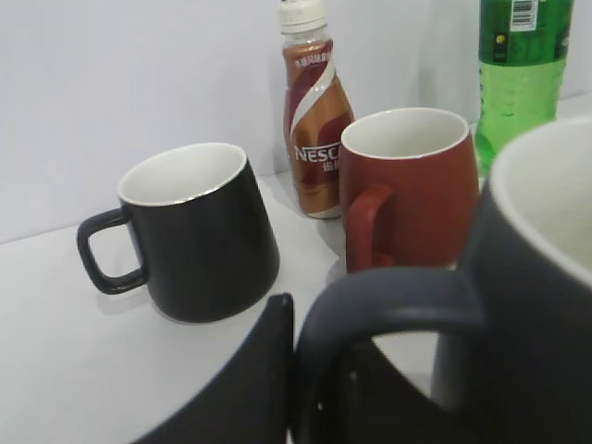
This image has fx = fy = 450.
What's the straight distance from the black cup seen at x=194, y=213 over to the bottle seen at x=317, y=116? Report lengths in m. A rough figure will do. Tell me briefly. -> Roughly 0.12 meters in a straight line.
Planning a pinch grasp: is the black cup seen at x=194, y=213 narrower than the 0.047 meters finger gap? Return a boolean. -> false
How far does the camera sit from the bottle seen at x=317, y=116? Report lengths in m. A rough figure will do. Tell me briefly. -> About 0.32 meters from the camera.
